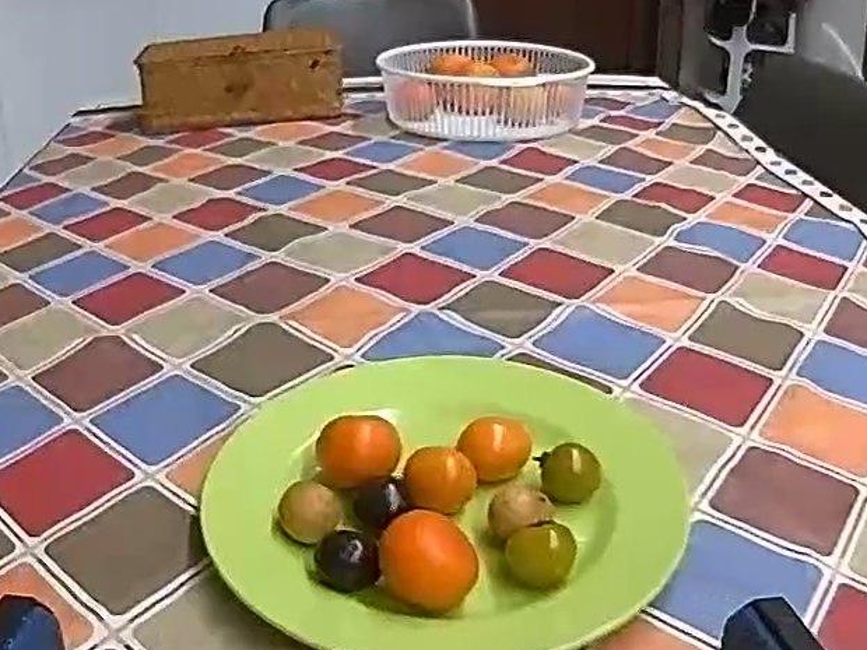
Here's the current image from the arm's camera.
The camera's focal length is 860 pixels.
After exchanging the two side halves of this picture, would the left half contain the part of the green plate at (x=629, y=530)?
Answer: yes
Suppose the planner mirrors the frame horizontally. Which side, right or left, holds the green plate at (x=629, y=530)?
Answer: left
